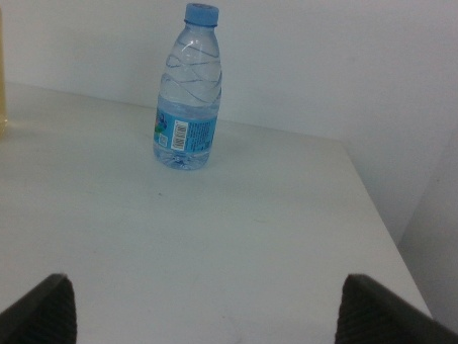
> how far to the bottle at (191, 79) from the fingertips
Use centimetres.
Approx. 35.2 centimeters.
